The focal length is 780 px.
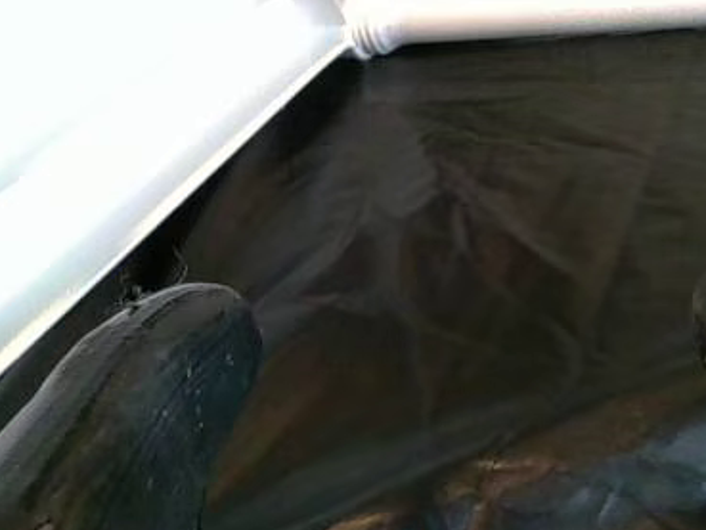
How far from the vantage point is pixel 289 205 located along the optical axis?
1.301ft

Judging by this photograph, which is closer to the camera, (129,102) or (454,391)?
(454,391)

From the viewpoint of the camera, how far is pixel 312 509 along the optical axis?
21.6cm

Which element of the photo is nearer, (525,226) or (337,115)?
(525,226)

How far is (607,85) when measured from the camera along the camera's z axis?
0.469 meters

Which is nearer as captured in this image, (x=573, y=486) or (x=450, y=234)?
(x=573, y=486)

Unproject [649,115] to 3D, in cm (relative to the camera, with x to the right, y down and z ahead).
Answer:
(16.9, -8.5, 42.0)

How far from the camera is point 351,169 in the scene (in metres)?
0.422

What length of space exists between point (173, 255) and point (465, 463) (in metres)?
0.197

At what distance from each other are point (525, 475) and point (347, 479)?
5.0 centimetres

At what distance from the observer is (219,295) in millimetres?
95

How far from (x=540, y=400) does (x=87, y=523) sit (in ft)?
0.617

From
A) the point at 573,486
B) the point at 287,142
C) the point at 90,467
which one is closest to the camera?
the point at 90,467

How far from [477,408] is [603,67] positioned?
13.20 inches

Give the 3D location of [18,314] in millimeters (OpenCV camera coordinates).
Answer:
(-120, 17, 289)

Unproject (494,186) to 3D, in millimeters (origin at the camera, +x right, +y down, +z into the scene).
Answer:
(71, -39, 375)

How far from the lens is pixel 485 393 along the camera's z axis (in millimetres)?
241

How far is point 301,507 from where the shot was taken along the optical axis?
8.56 inches

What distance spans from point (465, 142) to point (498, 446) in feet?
0.806

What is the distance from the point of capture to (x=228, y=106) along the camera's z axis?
1.303ft

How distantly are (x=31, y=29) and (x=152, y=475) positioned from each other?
0.257 metres

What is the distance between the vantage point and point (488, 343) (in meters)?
0.262

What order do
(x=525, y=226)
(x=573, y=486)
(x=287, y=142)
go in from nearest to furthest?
1. (x=573, y=486)
2. (x=525, y=226)
3. (x=287, y=142)
